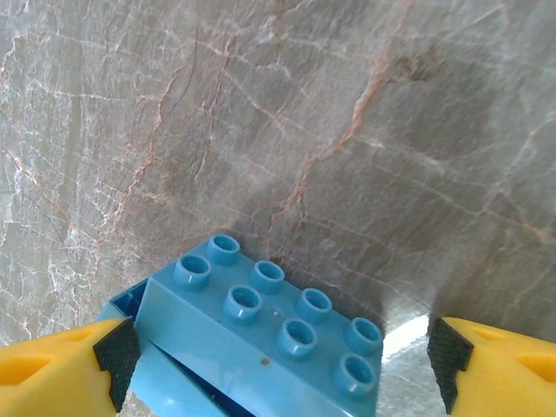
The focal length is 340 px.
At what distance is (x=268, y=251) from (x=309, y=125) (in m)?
0.041

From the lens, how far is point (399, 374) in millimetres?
103

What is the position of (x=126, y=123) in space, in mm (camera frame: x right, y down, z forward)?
(-53, -28, 115)

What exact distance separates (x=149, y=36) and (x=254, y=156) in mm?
49

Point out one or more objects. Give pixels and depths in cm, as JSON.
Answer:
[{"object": "light-blue brick", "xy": [261, 308], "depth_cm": 8.6}]

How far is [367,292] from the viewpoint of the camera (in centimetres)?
9.9

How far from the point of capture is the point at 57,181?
0.135m

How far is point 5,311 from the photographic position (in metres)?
0.175

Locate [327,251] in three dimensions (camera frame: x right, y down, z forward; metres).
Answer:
(0.013, 0.014, 0.101)

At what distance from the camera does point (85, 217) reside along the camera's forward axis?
134 millimetres

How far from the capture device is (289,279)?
108 millimetres

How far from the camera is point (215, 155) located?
0.347ft

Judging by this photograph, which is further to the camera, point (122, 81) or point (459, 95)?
point (122, 81)

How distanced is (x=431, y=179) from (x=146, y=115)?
89 mm

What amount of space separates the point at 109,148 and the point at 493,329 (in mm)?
129

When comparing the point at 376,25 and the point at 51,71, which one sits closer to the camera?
the point at 376,25

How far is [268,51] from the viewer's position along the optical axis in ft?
0.300
